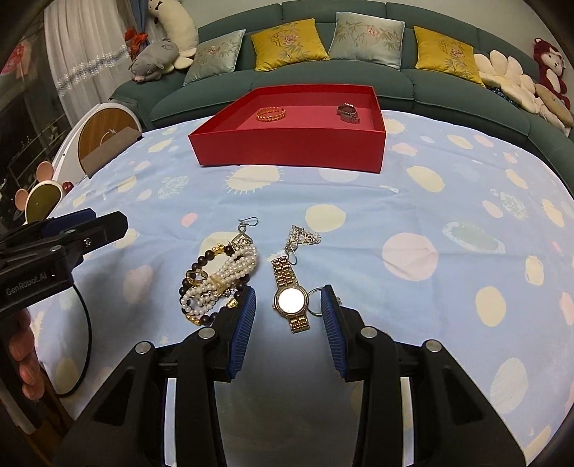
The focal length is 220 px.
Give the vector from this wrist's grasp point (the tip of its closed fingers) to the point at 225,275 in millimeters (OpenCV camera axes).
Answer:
(-46, -6, 24)

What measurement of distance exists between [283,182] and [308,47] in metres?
1.190

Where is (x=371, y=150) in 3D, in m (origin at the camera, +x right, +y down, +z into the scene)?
(0.086, -0.084, 0.204)

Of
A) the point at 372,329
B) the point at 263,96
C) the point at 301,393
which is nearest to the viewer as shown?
the point at 372,329

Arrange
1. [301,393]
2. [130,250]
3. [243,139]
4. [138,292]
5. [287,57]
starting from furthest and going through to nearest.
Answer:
1. [287,57]
2. [243,139]
3. [130,250]
4. [138,292]
5. [301,393]

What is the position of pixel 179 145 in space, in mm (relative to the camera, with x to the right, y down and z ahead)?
(-209, -170, 369)

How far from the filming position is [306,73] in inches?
30.78

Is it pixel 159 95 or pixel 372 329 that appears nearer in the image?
pixel 372 329

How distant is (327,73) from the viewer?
756mm

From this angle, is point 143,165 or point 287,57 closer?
point 143,165

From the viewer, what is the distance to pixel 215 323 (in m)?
0.082

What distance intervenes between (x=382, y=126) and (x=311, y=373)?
0.788 ft

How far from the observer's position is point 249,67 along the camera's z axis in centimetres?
111.0

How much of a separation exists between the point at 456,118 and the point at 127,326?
111.7cm

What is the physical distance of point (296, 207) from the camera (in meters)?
0.202

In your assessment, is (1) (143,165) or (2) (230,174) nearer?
(2) (230,174)

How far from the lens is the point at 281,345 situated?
4.92 inches

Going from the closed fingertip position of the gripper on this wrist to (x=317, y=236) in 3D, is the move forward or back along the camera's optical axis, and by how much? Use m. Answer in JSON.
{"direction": "forward", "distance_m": 0.047}

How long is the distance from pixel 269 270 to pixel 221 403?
4.02 inches

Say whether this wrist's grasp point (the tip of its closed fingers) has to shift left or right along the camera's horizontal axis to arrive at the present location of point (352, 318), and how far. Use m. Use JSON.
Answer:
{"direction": "right", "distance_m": 0.026}

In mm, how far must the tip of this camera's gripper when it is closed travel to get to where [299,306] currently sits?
14

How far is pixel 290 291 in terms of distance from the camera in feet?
0.466

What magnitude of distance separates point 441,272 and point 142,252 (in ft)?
0.900

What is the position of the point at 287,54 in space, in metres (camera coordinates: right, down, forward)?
(0.004, -0.981, 0.925)

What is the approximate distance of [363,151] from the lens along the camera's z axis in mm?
208

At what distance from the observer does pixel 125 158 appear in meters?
0.413

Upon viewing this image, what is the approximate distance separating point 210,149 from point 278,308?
219 millimetres
